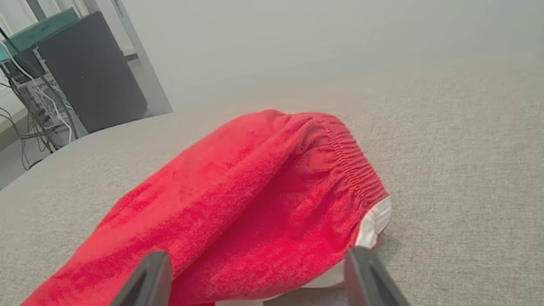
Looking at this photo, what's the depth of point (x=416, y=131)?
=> Approximately 31.5 cm.
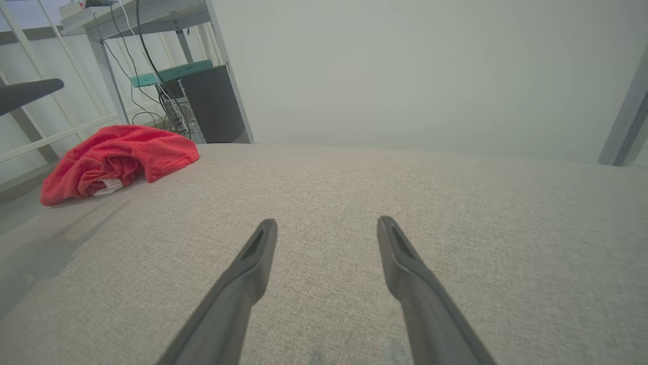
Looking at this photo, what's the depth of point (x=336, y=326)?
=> Approximately 15.4 cm.
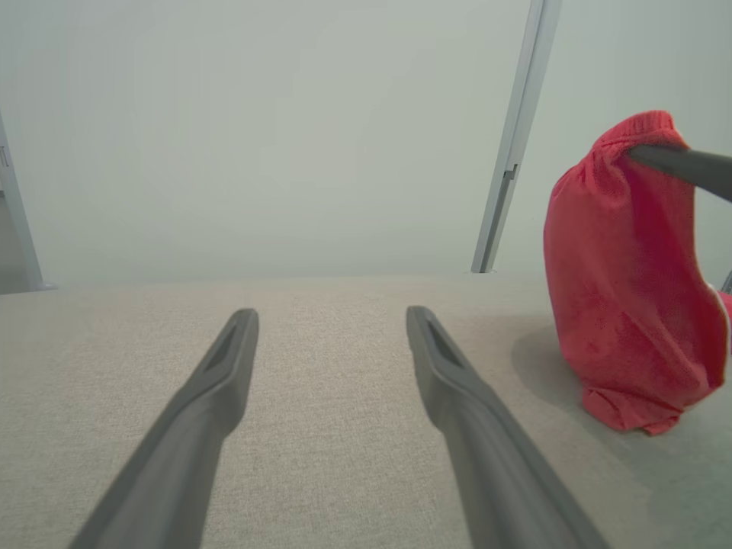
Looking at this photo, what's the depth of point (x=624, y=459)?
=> Approximately 27.1 cm.
